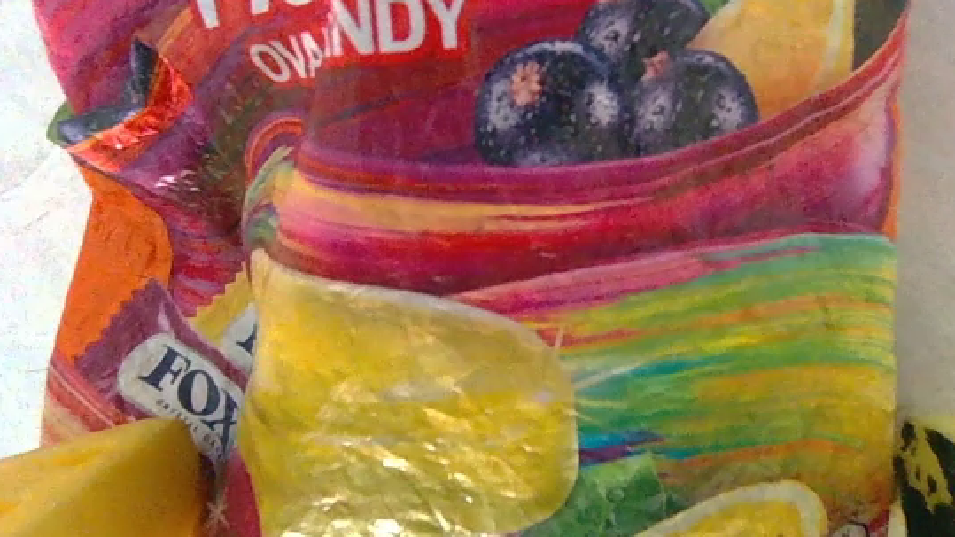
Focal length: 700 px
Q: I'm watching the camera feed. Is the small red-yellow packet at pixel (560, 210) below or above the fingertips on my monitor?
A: above
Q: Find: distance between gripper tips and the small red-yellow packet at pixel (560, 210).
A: about 4.2 cm
